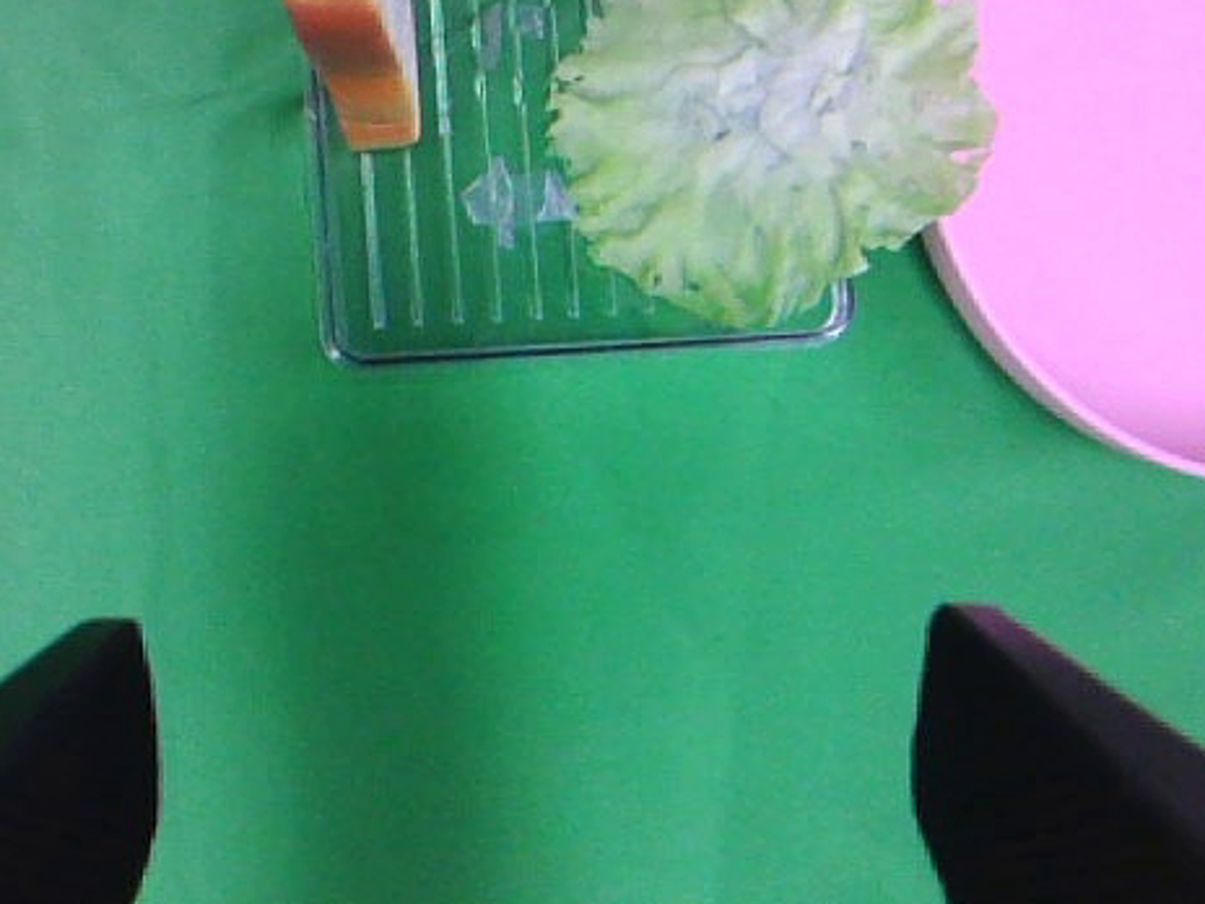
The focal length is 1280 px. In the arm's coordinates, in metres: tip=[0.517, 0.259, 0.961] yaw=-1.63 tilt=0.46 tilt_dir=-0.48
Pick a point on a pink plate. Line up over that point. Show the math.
Pink plate: at (1156, 242)
Going straight down, the gripper lands at: (342, 530)
Offset right in the picture ~ 0.246 m
Offset up in the picture ~ 0.089 m
Picture right, in the arm's axes = (cos(yaw), sin(yaw)) = (cos(-1.63), sin(-1.63)) = (-0.059, -0.998)
Picture up, in the arm's axes = (-sin(yaw), cos(yaw)) = (0.998, -0.059)
Move = offset right * picture right + offset up * picture up = 0.246 * (-0.059, -0.998) + 0.089 * (0.998, -0.059) = (0.074, -0.251) m
Goal = tip + move = (0.517, 0.259) + (0.074, -0.251) = (0.591, 0.008) m
Length of the move = sqrt(0.074**2 + (-0.251)**2) = 0.262 m
Lined up to begin with (within 0.02 m)? 0.262 >= 0.02, so no
